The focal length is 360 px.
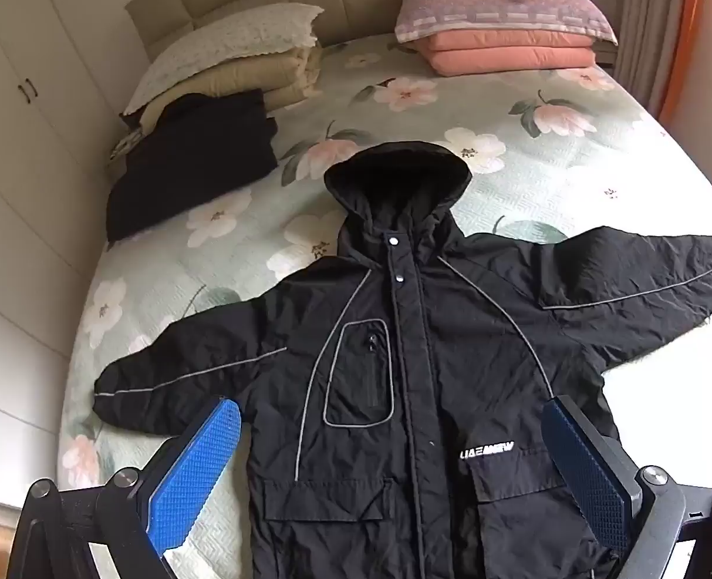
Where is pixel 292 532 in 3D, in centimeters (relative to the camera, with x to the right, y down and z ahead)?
(-9.6, 32.8, 40.8)

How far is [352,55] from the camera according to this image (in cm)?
119.3

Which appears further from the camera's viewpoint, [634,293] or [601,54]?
[601,54]

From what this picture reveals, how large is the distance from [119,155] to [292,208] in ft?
4.70

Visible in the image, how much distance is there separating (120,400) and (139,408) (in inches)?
2.52

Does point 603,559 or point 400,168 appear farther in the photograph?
point 400,168

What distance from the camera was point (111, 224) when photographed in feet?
2.84

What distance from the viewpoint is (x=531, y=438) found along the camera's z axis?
15.89 inches

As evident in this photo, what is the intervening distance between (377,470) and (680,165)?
3.166 ft

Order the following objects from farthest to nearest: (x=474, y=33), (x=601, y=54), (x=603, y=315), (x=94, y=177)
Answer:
(x=94, y=177)
(x=601, y=54)
(x=474, y=33)
(x=603, y=315)

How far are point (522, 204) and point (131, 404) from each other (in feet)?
2.79

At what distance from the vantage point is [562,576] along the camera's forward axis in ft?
0.93

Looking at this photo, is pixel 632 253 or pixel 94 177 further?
pixel 94 177

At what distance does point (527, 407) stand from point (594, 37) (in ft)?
3.85

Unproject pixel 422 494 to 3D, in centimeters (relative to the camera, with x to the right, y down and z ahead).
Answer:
(7.9, 25.9, 40.0)

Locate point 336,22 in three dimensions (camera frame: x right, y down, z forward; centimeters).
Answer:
(-11.2, -110.3, 120.2)

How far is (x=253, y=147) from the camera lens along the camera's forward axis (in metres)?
0.84

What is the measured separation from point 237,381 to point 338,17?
1.42m

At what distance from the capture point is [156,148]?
0.89 m

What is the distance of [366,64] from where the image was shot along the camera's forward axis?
1.12 m

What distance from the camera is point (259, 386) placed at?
0.53m

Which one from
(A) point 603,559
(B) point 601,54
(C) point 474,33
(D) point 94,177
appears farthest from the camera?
(D) point 94,177

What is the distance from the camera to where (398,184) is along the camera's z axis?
65.8cm
